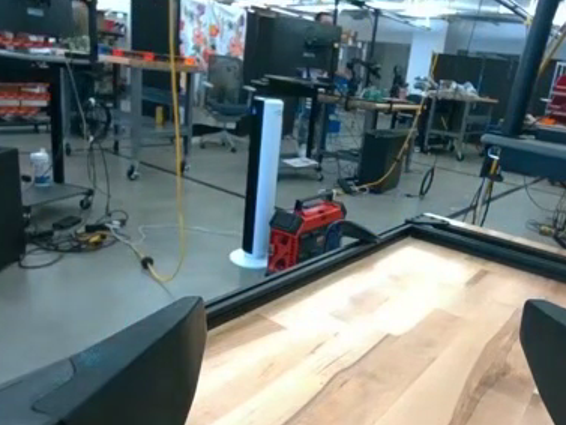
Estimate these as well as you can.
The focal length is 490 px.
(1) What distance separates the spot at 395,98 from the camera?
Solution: About 16.2ft.
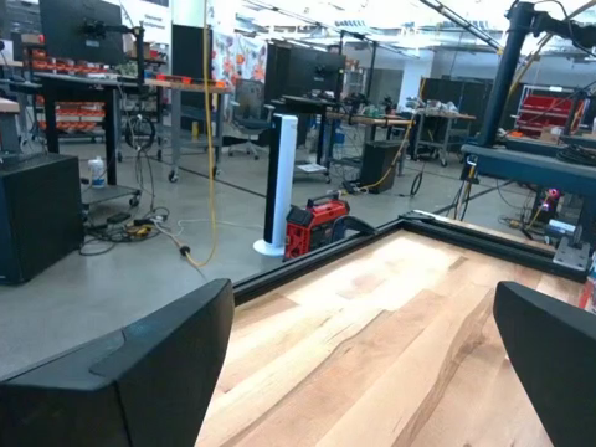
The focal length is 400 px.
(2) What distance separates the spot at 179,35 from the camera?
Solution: About 11.5ft.
